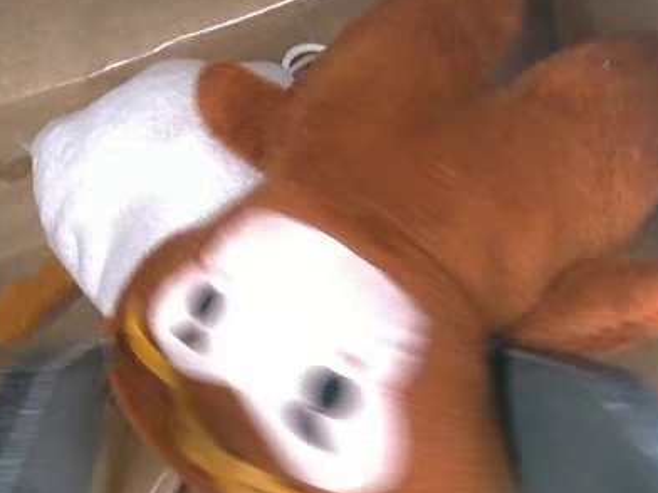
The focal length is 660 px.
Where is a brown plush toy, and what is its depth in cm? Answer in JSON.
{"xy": [433, 213], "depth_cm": 9.8}
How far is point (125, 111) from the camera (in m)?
0.17
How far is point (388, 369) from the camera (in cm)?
9.0
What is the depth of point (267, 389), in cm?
10.2
